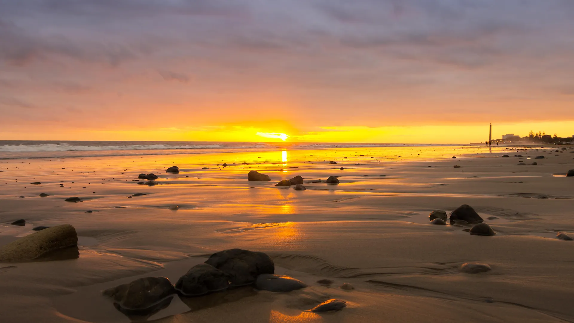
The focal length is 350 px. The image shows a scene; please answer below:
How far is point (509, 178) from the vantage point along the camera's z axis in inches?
294

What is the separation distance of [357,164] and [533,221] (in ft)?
31.6

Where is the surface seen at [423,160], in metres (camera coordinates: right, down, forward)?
(5.86, -0.03, 15.14)

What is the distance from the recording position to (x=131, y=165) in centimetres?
1400

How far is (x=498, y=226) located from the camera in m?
3.36

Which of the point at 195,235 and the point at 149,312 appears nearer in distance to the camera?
the point at 149,312

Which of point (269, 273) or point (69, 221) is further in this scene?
point (69, 221)

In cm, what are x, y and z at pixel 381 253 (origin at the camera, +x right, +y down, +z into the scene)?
(70, 68, 262)

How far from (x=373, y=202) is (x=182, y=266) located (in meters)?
3.09

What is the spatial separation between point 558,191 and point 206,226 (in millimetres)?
5292

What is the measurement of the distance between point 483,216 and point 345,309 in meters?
2.86

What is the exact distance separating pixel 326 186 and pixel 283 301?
5.06 metres

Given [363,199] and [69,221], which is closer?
[69,221]

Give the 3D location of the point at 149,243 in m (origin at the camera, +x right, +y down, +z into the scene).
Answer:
(-1.18, 0.71, 3.02)

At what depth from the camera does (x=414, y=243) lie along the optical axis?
9.25 feet

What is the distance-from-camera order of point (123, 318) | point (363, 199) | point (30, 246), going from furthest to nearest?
point (363, 199) → point (30, 246) → point (123, 318)

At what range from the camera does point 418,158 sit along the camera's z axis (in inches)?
672

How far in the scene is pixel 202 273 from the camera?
2.05 m

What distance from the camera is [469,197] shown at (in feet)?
16.7

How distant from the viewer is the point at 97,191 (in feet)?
21.4

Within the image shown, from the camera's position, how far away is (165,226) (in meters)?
3.63

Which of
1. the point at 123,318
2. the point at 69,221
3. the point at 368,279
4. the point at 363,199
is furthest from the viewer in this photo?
the point at 363,199

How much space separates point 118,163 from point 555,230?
1553 centimetres
